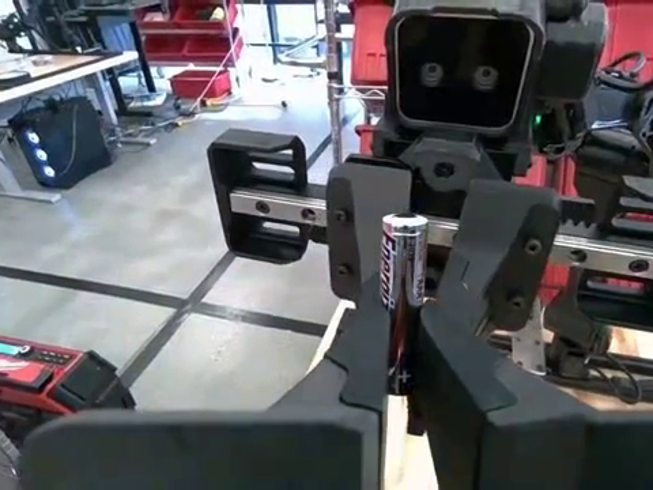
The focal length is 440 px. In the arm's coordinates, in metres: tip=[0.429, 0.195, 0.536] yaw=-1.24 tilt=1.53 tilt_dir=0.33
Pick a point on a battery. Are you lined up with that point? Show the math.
Battery: at (400, 278)
Where the gripper would land, going straight down: (404, 326)
Error right in the image ≈ -0.001 m
Error up in the image ≈ 0.000 m
Image right, in the arm's axes = (cos(yaw), sin(yaw)) = (cos(-1.24), sin(-1.24)) = (0.325, -0.946)
Image up, in the arm's axes = (-sin(yaw), cos(yaw)) = (0.946, 0.325)
Move = error right * image right + error up * image up = -0.001 * (0.325, -0.946) + 0.000 * (0.946, 0.325) = (0.000, 0.001) m
Target = tip + move = (0.429, 0.195) + (0.000, 0.001) = (0.429, 0.196) m
Length of the move = sqrt(0.000^2 + 0.001^2) = 0.001 m
Lined up (within 0.02 m)? 0.001 < 0.02, so yes
